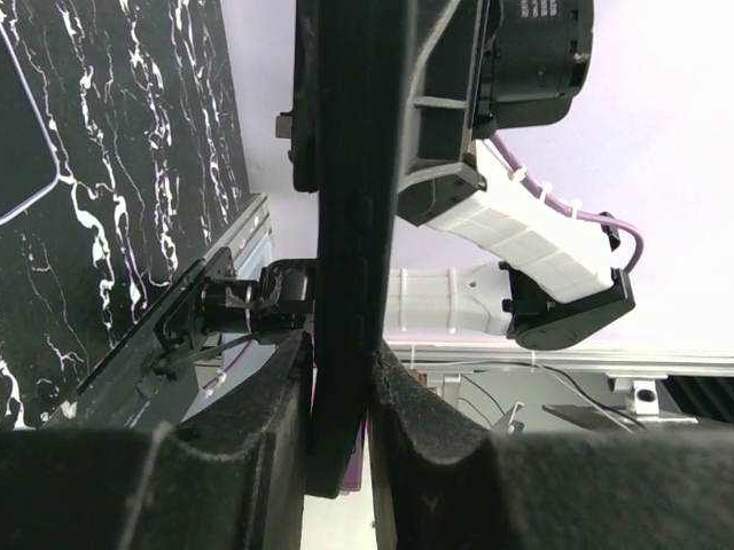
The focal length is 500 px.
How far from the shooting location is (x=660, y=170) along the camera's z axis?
72.1 centimetres

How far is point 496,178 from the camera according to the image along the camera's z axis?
35.0cm

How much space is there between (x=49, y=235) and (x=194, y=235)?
0.756 feet

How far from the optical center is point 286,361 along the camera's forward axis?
111 millimetres

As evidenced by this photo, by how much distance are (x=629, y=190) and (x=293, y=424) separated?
30.42 inches

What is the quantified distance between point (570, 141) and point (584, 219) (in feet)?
1.095

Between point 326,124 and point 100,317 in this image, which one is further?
point 100,317

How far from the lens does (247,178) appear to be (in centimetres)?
73.2

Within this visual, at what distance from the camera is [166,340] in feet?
1.555

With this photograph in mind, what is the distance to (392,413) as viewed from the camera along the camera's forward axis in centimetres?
8.4

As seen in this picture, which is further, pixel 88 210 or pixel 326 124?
pixel 88 210

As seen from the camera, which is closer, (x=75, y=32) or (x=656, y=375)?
(x=75, y=32)

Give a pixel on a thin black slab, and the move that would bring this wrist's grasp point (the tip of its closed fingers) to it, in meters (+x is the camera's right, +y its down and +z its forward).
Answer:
(358,172), offset (0.008, -0.037, -0.064)

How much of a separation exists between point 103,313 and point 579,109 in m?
0.641

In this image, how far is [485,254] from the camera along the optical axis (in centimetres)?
79.5

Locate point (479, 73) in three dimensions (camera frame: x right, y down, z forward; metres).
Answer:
(0.056, -0.100, 0.250)

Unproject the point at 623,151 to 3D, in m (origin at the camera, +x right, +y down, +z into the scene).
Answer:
(0.361, -0.174, 0.713)

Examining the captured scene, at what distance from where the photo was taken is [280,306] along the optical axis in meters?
0.513
